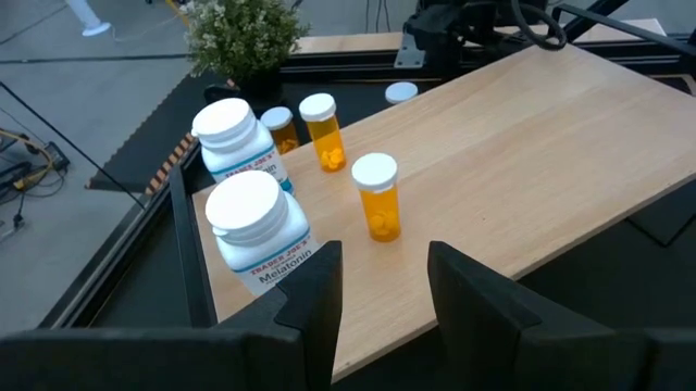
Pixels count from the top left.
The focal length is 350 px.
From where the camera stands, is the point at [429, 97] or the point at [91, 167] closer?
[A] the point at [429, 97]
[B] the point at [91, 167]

A

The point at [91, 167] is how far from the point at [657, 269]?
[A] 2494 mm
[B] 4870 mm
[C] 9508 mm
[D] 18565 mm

A

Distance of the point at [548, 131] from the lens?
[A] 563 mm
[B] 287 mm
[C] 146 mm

B

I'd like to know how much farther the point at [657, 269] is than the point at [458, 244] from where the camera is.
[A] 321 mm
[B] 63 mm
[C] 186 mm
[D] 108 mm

D

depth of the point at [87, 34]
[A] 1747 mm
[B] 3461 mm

B

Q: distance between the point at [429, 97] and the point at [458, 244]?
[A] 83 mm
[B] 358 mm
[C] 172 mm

C

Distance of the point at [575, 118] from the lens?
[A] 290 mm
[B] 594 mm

A

